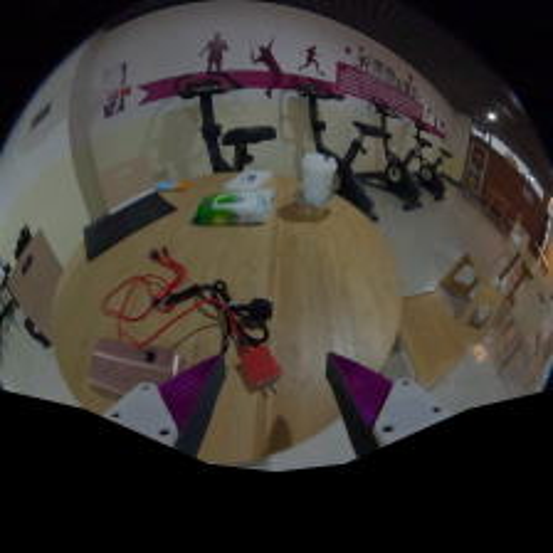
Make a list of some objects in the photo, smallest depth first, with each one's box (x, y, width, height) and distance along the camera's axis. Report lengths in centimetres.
- pink power strip: [89, 338, 96, 57]; 21.9 cm
- red charger: [242, 346, 39, 44]; 25.8 cm
- black power cord: [165, 279, 107, 74]; 29.9 cm
- red cable: [101, 247, 138, 101]; 42.2 cm
- white cup: [301, 153, 37, 52]; 46.3 cm
- black folder: [84, 193, 91, 69]; 49.7 cm
- green wet wipes pack: [193, 190, 81, 35]; 50.0 cm
- blue marker: [156, 180, 32, 13]; 67.7 cm
- black exercise bike: [291, 77, 92, 145]; 178.3 cm
- black exercise bike: [358, 99, 64, 111]; 253.5 cm
- black exercise bike: [415, 121, 37, 79]; 300.7 cm

